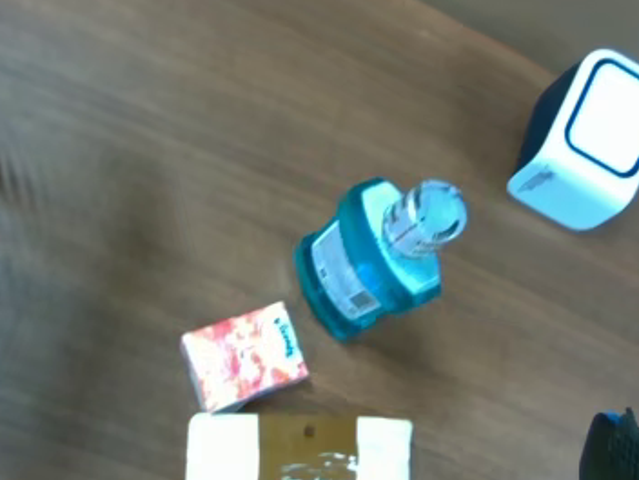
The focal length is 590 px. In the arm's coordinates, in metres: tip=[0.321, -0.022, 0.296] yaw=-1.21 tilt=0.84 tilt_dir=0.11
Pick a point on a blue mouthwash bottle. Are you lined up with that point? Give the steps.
Blue mouthwash bottle: at (367, 259)
Spot straight below the gripper: (158, 449)
Offset right in the image ≈ 0.097 m
Offset up in the image ≈ 0.099 m
Image right, in the arm's axes = (cos(yaw), sin(yaw)) = (cos(-1.21), sin(-1.21)) = (0.353, -0.936)
Image up, in the arm's axes = (-sin(yaw), cos(yaw)) = (0.936, 0.353)
Move = offset right * image right + offset up * image up = 0.097 * (0.353, -0.936) + 0.099 * (0.936, 0.353) = (0.127, -0.056) m
Goal = tip + move = (0.321, -0.022) + (0.127, -0.056) = (0.448, -0.078) m
Length of the move = sqrt(0.127^2 + (-0.056)^2) = 0.139 m
Lined up (within 0.02 m)? 0.139 >= 0.02, so no
